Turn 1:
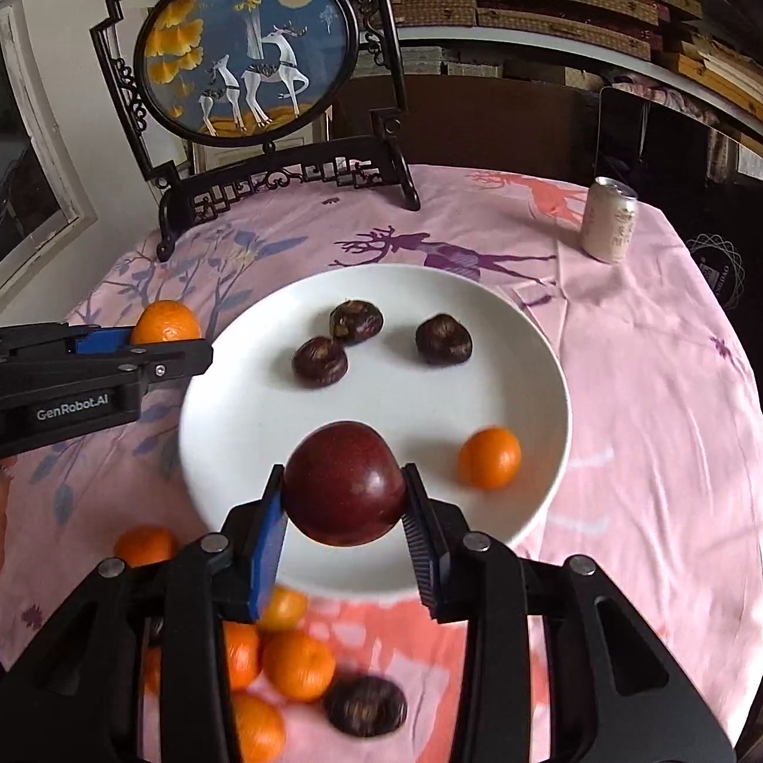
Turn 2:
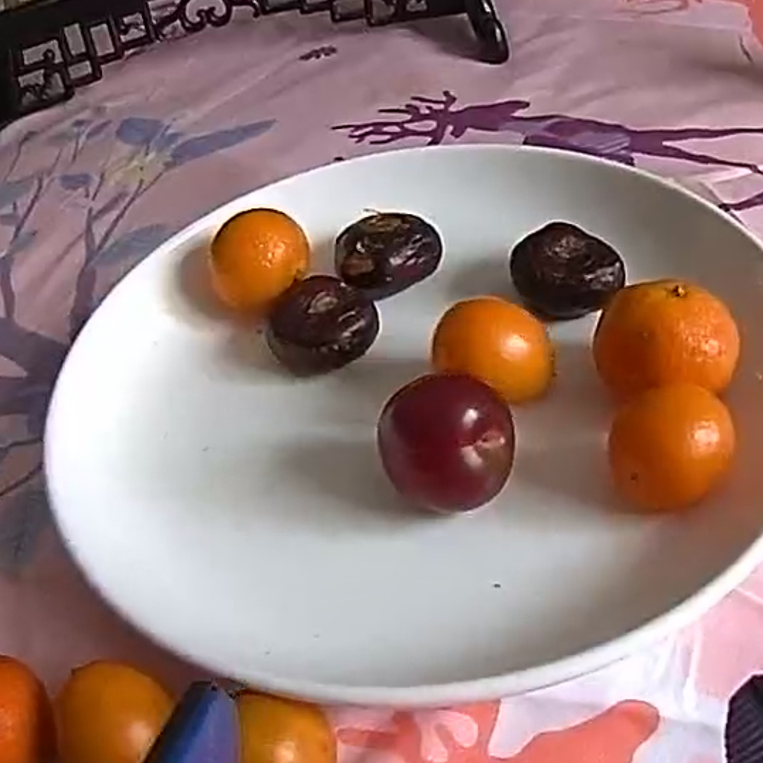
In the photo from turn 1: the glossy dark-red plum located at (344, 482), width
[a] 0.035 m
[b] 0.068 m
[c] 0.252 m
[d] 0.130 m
a
